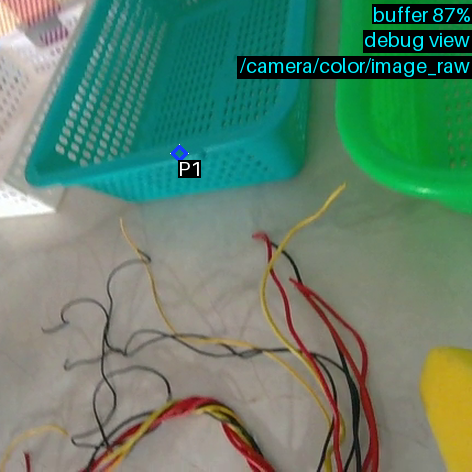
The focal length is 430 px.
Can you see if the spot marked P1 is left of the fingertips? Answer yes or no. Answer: yes
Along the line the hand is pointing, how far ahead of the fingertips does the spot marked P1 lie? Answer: ~205 mm
